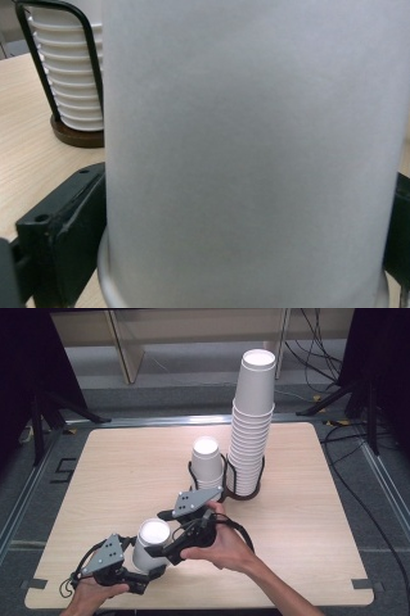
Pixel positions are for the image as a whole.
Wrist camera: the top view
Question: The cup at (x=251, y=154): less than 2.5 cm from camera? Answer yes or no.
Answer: No.

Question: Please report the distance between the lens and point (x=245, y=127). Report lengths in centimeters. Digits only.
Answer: 4.8

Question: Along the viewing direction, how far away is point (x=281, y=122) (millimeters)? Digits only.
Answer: 47

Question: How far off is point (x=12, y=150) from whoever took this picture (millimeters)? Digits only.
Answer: 273

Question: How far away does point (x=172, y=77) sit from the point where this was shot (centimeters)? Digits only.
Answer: 4.9

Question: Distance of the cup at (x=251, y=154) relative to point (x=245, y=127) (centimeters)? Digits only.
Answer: 0.5

